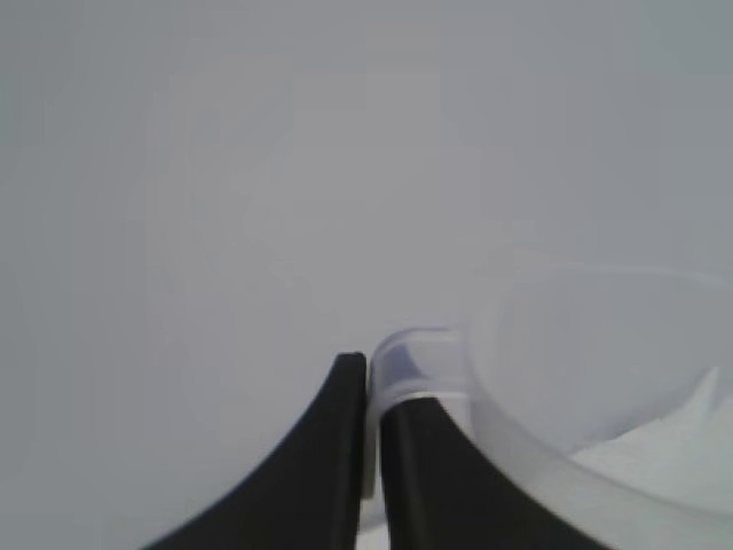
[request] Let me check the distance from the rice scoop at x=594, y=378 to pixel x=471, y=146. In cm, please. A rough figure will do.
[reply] ~17 cm.
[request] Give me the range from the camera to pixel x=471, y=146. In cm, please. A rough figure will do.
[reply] ~39 cm.
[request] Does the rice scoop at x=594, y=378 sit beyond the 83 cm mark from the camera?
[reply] No.
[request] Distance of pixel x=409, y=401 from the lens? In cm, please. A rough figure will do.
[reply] ~10 cm.
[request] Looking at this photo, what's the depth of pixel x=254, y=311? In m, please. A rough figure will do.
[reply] ~0.37 m.
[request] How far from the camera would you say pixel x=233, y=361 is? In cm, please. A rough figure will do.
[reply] ~36 cm.
